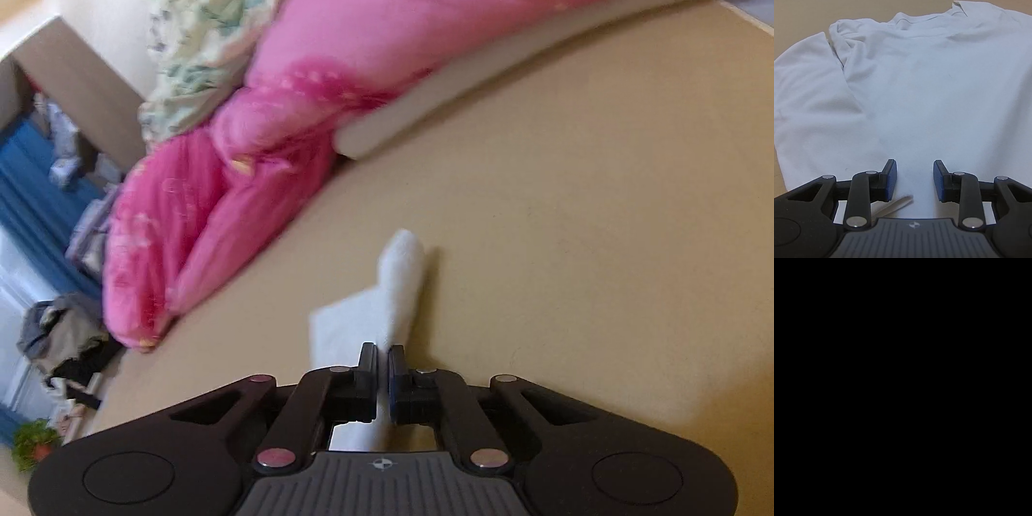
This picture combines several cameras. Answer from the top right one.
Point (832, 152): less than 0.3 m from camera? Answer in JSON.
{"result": true}
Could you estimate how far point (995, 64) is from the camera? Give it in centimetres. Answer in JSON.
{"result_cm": 23.5}
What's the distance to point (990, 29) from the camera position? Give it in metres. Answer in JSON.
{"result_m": 0.292}
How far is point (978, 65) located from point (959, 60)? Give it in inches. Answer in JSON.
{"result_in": 1.0}
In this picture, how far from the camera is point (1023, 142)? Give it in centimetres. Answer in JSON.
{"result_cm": 17.0}
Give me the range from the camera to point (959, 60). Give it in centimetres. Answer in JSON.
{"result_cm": 24.3}
